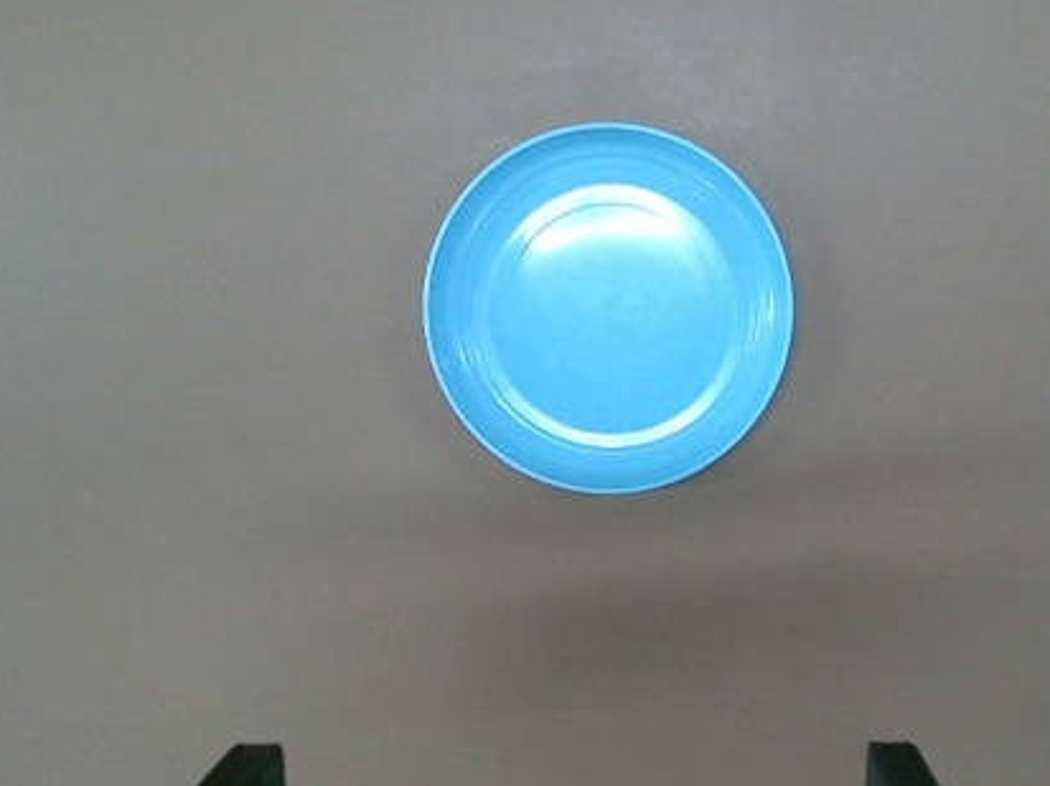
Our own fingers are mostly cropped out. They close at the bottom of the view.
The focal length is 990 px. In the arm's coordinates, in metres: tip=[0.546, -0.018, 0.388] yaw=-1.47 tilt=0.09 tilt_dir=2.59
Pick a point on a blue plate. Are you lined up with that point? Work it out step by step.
Blue plate: pixel (608, 286)
Going straight down, the gripper lands at: (659, 395)
Gap right in the image ≈ -0.027 m
Gap up in the image ≈ 0.060 m
Image right, in the arm's axes = (cos(yaw), sin(yaw)) = (cos(-1.47), sin(-1.47)) = (0.101, -0.995)
Image up, in the arm's axes = (-sin(yaw), cos(yaw)) = (0.995, 0.101)
Move = gap right · image right + gap up · image up = -0.027 · (0.101, -0.995) + 0.060 · (0.995, 0.101) = (0.057, 0.033) m
New position = tip + move = (0.546, -0.018) + (0.057, 0.033) = (0.603, 0.015) m
Length of the move = √(0.057² + 0.033²) = 0.066 m
Lined up (within 0.02 m)? 0.066 ≥ 0.02, so no
